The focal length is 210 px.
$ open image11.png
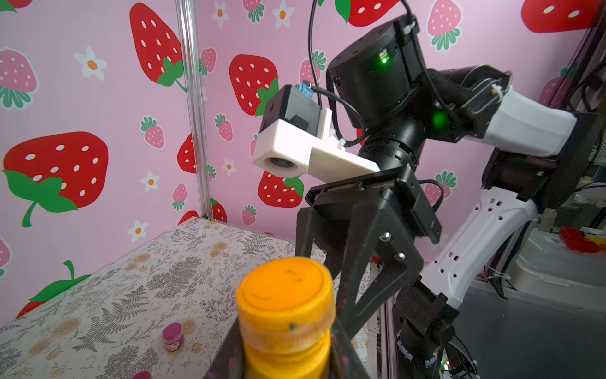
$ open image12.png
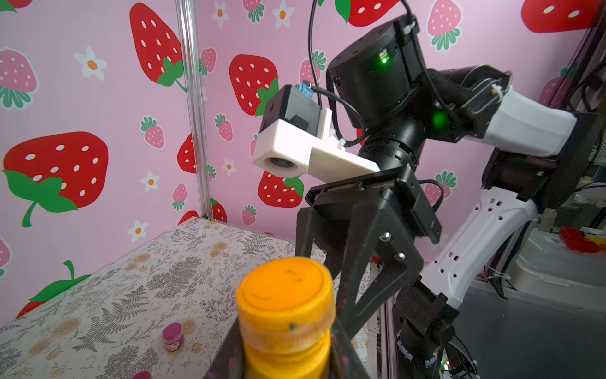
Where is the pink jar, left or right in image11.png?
left

